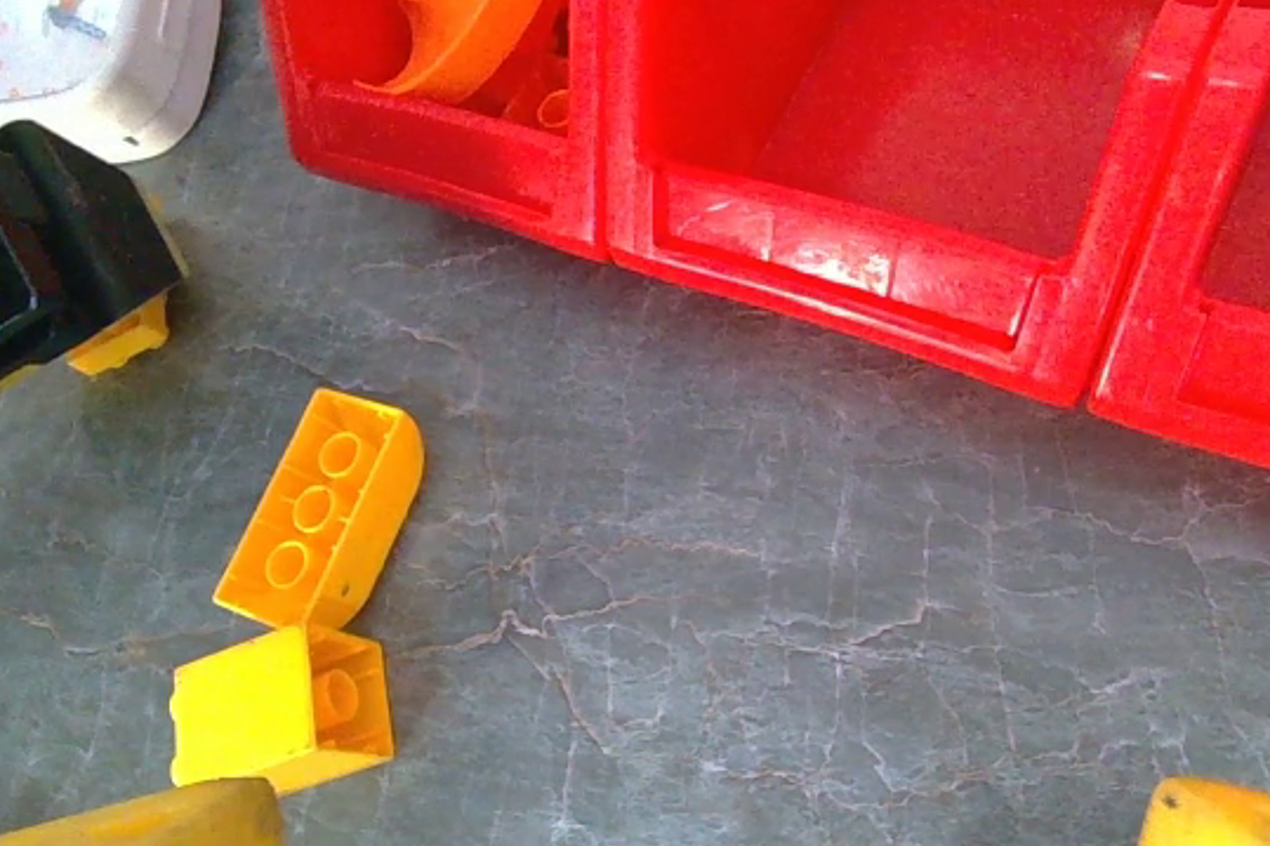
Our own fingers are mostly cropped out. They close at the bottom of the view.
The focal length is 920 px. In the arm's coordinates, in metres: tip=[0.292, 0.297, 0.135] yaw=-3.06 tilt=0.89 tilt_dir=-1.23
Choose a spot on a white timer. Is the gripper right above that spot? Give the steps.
White timer: at (78, 24)
Spot straight below the gripper: (878, 842)
Offset right in the picture ≈ -0.262 m
Offset up in the picture ≈ 0.277 m
Picture right, in the arm's axes = (cos(yaw), sin(yaw)) = (cos(-3.06), sin(-3.06)) = (-0.997, -0.082)
Picture up, in the arm's axes = (-sin(yaw), cos(yaw)) = (0.082, -0.997)
Move = offset right · picture right + offset up · picture up = -0.262 · (-0.997, -0.082) + 0.277 · (0.082, -0.997) = (0.284, -0.255) m
Target = tip + move = (0.292, 0.297) + (0.284, -0.255) = (0.576, 0.042) m
Distance to move = √(0.284² + (-0.255)²) = 0.382 m
Lined up (within 0.02 m)? 0.382 ≥ 0.02, so no
